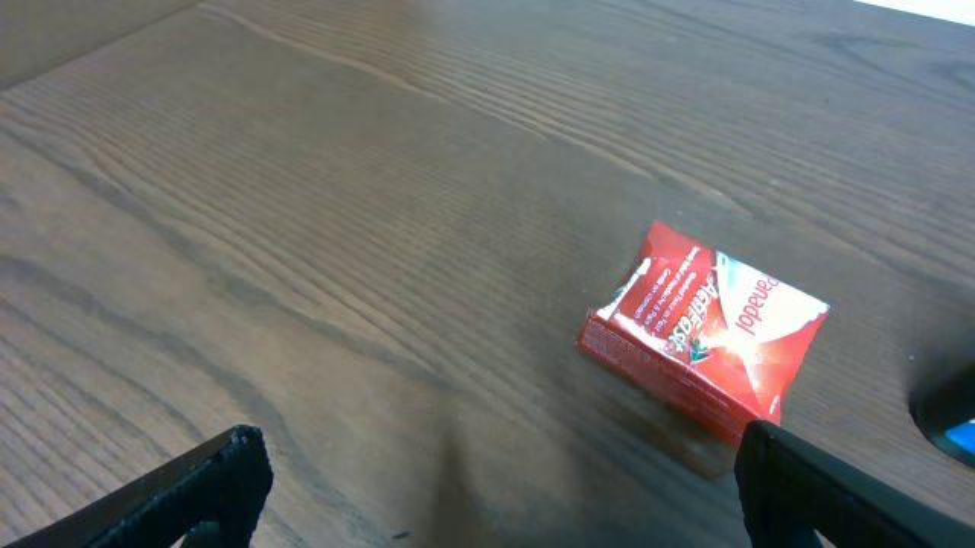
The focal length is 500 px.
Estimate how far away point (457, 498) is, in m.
0.195
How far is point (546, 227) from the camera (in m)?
0.284
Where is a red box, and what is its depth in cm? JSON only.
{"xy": [703, 329], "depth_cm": 20.3}
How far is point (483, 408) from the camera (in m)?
0.218
